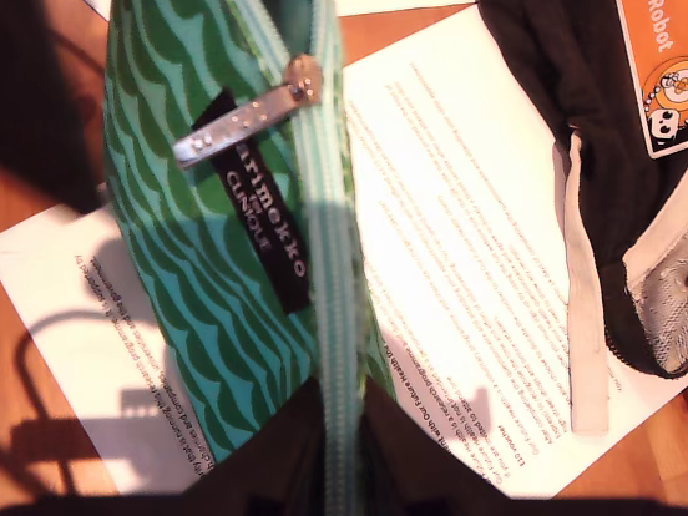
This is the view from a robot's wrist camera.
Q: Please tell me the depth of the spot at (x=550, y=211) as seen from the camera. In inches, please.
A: Approximately 10.7 in.
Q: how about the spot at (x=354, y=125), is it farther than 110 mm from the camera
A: Yes.
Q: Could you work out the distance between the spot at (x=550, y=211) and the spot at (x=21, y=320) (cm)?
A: Approximately 23.4 cm.
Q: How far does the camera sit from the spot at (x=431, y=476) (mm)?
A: Approximately 82 mm.
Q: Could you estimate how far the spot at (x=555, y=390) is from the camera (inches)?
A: Approximately 10.0 in.
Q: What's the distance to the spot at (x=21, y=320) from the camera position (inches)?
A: Approximately 8.4 in.
